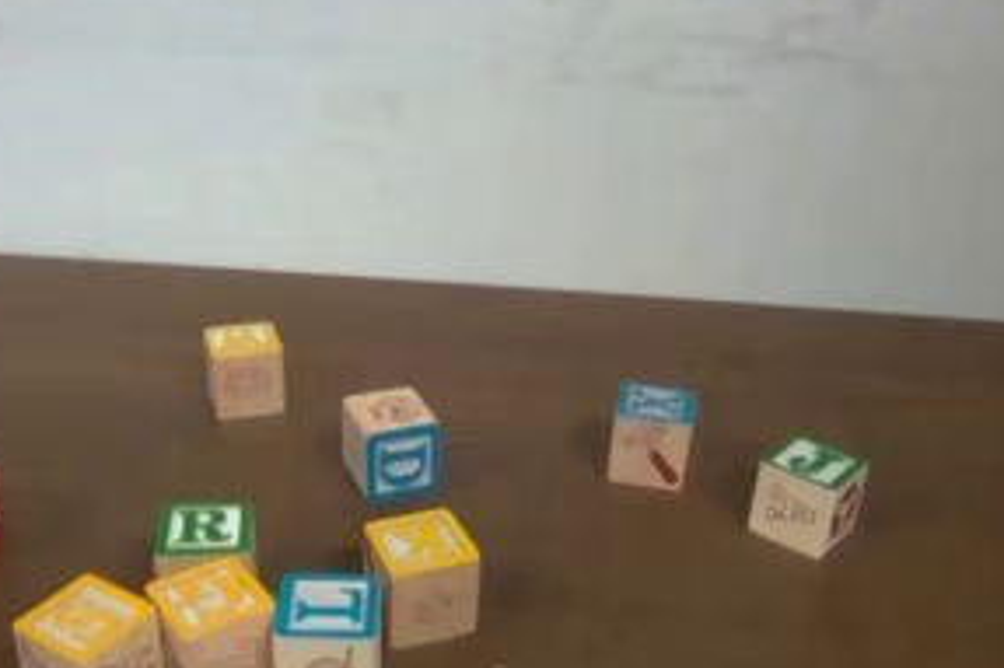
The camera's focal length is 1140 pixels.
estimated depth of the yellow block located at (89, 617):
33.0 cm.
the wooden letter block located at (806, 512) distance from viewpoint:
41.2 cm.
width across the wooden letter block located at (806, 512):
3.6 cm.
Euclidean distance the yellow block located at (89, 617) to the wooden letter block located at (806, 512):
25.0 cm.
